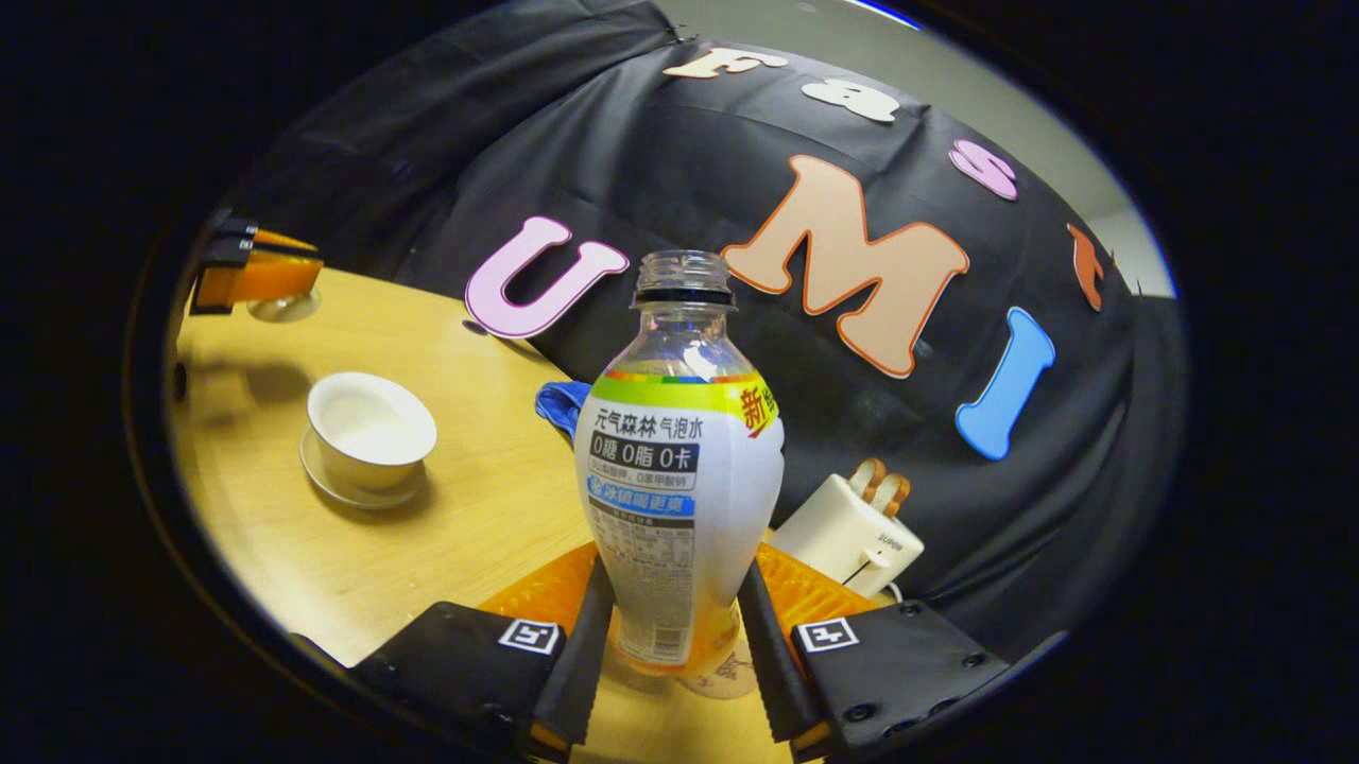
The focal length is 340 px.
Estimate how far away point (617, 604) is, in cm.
10.3
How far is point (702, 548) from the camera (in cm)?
8.0
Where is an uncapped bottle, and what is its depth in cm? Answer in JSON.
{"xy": [680, 467], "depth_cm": 7.4}
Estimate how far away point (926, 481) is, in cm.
45.6
